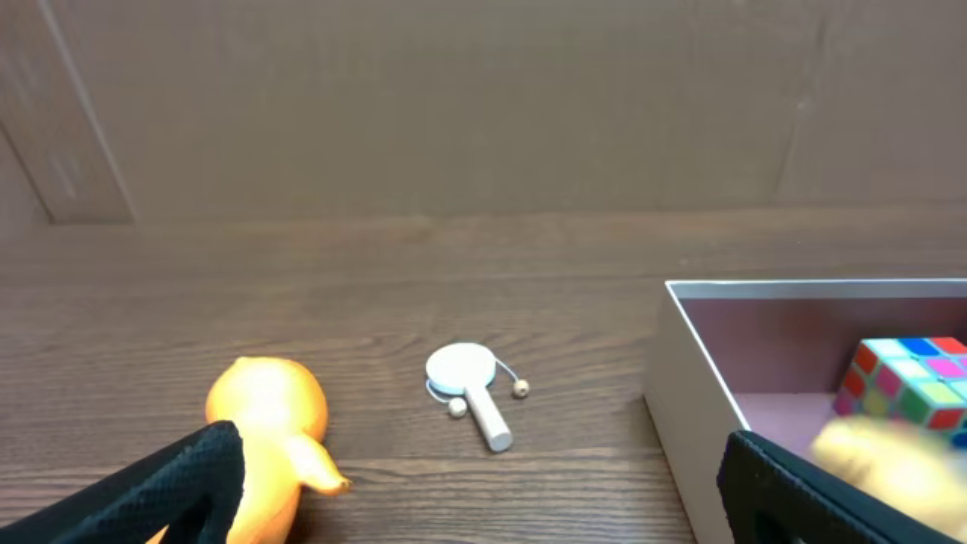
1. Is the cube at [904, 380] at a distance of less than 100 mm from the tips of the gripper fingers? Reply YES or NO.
NO
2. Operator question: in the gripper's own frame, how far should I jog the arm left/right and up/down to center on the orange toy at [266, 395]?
118 mm left / 102 mm down
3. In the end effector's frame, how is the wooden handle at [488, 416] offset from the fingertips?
1 mm right / 141 mm down / 164 mm forward
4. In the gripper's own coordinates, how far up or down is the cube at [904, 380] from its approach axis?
98 mm down
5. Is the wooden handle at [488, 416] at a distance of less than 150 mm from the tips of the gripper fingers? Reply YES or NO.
NO
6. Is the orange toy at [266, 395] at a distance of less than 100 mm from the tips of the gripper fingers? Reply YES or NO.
NO
